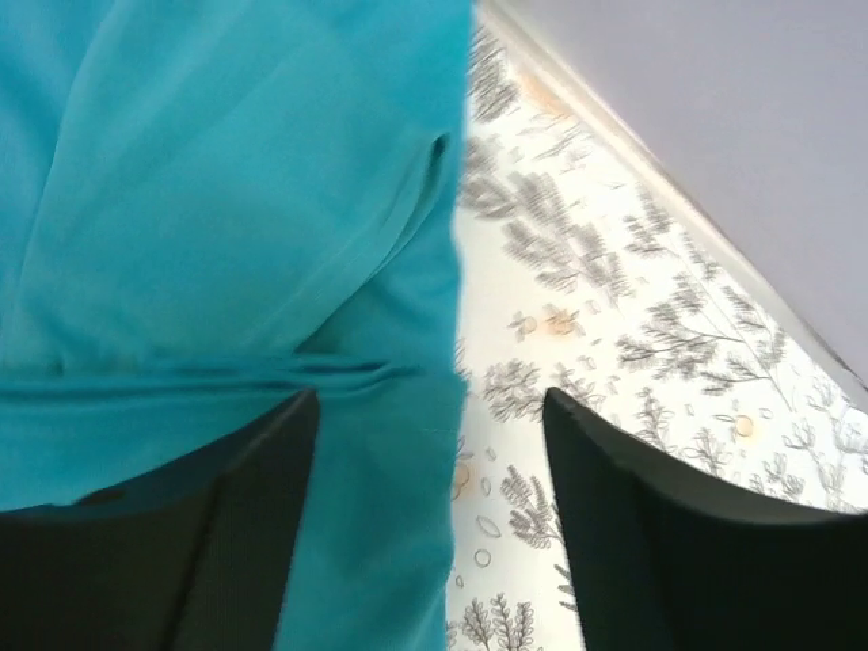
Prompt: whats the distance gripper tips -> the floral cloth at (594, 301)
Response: Distance is 10.3 centimetres.

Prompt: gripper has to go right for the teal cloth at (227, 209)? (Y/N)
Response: N.

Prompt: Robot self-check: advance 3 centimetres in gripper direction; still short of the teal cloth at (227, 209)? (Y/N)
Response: Y.

